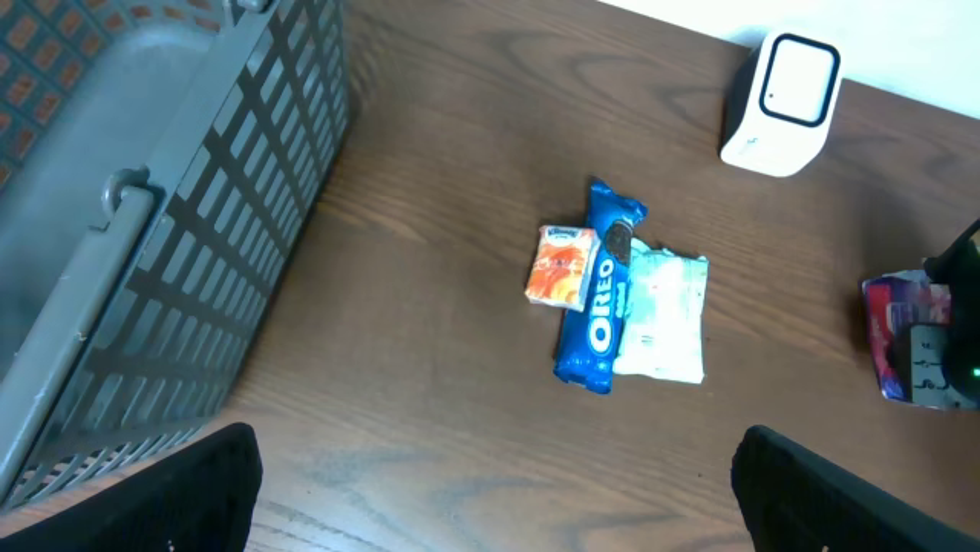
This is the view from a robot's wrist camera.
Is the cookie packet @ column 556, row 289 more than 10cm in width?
no

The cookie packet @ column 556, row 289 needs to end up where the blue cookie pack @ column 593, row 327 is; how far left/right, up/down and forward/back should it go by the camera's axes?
3.2cm right, 3.4cm down and 0.3cm back

